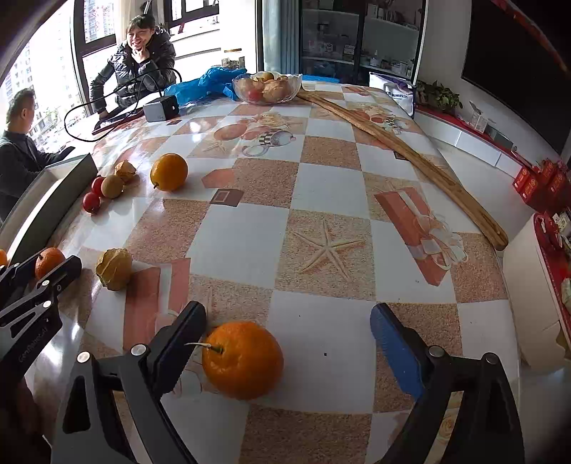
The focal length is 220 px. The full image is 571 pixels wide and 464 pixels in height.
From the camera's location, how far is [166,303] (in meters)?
0.12

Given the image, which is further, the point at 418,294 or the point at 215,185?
the point at 215,185

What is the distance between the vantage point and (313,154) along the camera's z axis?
0.706 ft

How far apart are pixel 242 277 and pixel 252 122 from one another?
0.23 meters

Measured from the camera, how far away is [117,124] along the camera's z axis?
13.71 inches

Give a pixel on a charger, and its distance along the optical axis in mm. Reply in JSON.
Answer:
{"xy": [161, 106], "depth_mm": 288}

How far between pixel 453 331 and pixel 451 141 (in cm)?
205.4

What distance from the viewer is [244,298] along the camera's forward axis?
0.401 ft

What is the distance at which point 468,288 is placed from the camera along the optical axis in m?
0.12

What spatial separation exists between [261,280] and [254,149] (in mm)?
156

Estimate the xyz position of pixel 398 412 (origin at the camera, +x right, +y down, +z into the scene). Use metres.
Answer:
(0.058, 0.089, 0.079)

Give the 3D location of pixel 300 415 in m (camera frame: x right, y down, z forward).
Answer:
(0.006, 0.084, 0.083)

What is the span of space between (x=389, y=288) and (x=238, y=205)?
125mm

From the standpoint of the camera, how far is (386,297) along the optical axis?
4.81 inches

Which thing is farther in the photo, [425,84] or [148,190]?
[425,84]

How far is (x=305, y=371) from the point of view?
0.10m

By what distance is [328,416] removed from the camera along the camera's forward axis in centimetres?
8.2

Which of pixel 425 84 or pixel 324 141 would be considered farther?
pixel 425 84

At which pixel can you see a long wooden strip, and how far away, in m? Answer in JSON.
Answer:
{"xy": [410, 156], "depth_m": 0.209}

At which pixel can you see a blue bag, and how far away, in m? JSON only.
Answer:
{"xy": [211, 83], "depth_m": 0.342}
